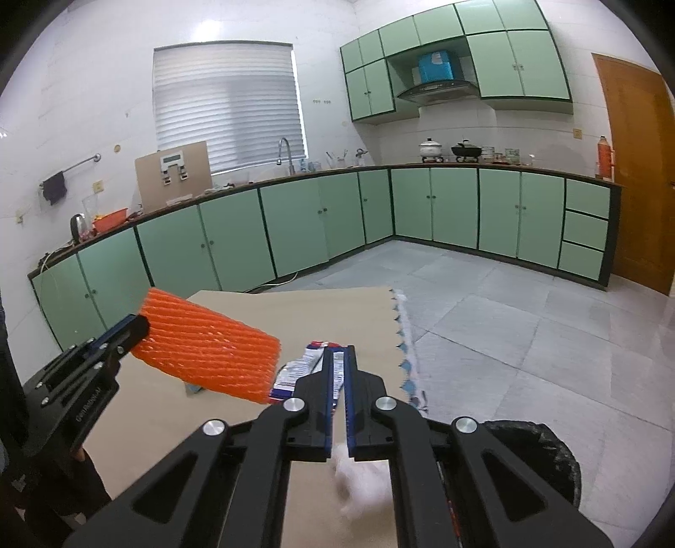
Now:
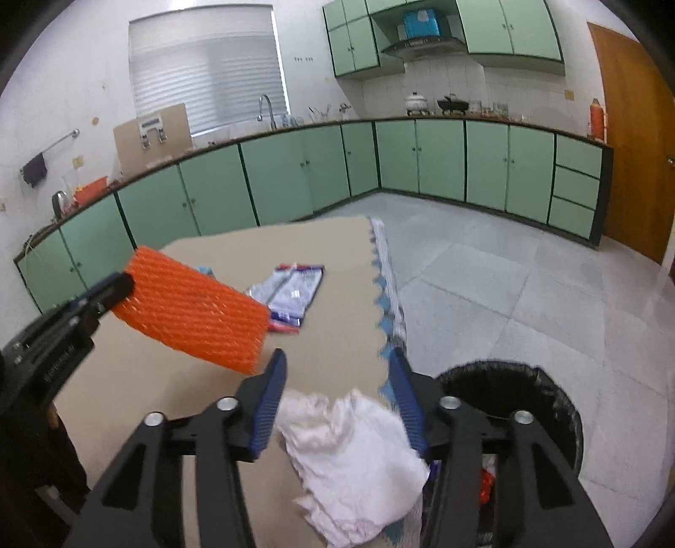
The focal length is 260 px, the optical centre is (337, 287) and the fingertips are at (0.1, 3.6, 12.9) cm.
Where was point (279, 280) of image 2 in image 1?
[313, 359]
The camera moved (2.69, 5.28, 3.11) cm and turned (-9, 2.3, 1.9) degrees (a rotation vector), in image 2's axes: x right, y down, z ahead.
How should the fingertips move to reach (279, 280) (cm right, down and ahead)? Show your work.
In image 1: (313, 359)
Lens distortion: small
Corrected for the turn = (313, 359) rotated by (9, -2.3, -1.9) degrees = (305, 318)
Shift in y = 318 - 280 = 38 px
Pixels from centre = 318 - 287 = 31 px
Depth = (focal length · move down - pixels from centre · move ahead) / shift = (260 · 5.28 - 31 · 3.11) / 38 = (1372.8 - 96.41) / 38 = 1276.39 / 38 = 33.6 cm
Right of the camera ≈ -7.7 cm
Down from the camera ≈ -0.8 cm
From the fingertips = (right, down, depth) - fingertips = (-7.7, -0.8, 33.6) - (0.1, 3.6, 12.9) = (-7.8, -4.4, 20.7) cm
Is that point where the fingertips would close? no
